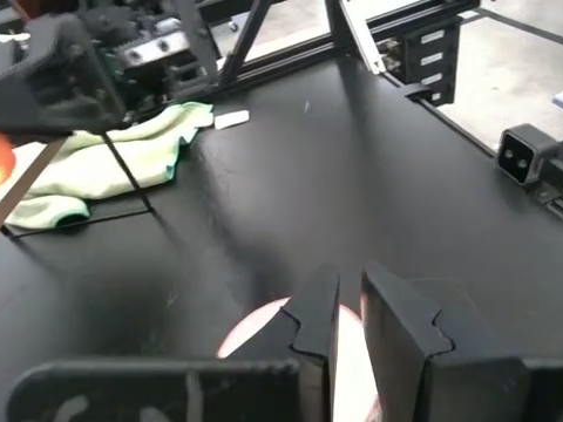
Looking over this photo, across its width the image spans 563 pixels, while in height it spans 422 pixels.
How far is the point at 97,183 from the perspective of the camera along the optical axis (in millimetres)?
537

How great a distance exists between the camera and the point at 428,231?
1.148 ft

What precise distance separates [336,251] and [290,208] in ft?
0.287

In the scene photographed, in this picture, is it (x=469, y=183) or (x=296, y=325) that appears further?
(x=469, y=183)

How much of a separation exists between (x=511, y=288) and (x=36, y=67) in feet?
1.142

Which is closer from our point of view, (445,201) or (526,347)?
(526,347)

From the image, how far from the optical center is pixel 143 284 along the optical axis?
408 millimetres

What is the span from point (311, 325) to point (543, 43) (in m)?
2.961

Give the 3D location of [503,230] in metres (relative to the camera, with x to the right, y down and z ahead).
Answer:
(0.201, 0.017, 0.325)

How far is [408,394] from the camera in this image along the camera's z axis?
6.5cm

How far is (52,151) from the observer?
360mm

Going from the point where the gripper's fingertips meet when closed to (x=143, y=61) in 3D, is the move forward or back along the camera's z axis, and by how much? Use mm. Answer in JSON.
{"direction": "forward", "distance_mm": 125}

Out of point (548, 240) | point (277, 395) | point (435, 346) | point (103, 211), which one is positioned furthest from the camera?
point (103, 211)

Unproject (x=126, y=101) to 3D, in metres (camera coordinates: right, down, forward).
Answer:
(-0.095, -0.067, 0.242)

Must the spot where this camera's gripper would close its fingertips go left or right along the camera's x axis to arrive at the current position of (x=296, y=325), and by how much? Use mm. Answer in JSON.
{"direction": "left", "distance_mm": 17}

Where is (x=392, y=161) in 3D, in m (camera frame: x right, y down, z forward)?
(0.131, -0.059, 0.438)

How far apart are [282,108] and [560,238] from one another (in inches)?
16.57

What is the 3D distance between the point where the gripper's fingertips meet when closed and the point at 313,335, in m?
0.047

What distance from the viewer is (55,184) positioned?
539 mm

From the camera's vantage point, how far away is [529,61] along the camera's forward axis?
7.060ft

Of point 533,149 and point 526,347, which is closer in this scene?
point 526,347

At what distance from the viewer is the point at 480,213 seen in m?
0.347

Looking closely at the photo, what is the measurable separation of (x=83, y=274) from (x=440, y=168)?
1.362 ft

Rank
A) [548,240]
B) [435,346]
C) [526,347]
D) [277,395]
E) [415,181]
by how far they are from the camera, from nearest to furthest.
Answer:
[277,395]
[435,346]
[526,347]
[548,240]
[415,181]

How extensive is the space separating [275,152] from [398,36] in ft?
1.299

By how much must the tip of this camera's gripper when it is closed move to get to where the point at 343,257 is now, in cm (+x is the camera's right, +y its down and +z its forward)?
(3.9, 2.4, 25.1)

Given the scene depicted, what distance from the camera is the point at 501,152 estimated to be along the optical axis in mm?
370
